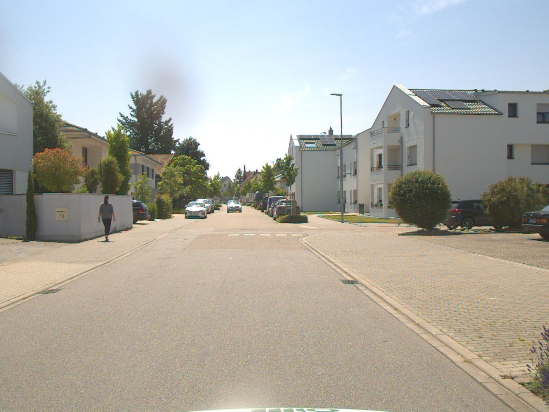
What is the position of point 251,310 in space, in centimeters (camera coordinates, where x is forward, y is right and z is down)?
(788, -32, 142)

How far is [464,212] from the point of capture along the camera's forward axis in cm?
2746

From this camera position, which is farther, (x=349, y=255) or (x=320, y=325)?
(x=349, y=255)

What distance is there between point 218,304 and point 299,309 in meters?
1.22

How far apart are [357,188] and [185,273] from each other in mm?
45997

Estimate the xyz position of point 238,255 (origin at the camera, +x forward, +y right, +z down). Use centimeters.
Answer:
(1549, -99, 132)

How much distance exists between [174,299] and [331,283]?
10.4 feet

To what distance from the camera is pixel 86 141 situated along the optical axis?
135 feet

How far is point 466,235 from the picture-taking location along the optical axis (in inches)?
850

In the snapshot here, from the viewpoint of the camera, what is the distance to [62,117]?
101 ft

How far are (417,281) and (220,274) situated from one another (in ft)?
13.2

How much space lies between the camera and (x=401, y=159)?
43.8m

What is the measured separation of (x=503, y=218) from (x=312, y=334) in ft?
66.6

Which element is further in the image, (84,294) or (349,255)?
(349,255)

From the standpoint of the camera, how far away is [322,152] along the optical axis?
68865mm

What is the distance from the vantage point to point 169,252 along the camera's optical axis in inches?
671

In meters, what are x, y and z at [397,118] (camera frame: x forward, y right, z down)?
(47.22, 10.47, -7.08)

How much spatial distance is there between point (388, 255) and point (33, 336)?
34.6ft

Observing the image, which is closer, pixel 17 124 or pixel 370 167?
pixel 17 124

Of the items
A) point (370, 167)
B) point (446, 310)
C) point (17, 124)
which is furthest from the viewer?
point (370, 167)

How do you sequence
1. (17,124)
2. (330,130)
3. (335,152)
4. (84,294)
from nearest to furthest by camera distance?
(84,294) → (17,124) → (335,152) → (330,130)

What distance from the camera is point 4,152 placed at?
2415cm

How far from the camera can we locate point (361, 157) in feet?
185
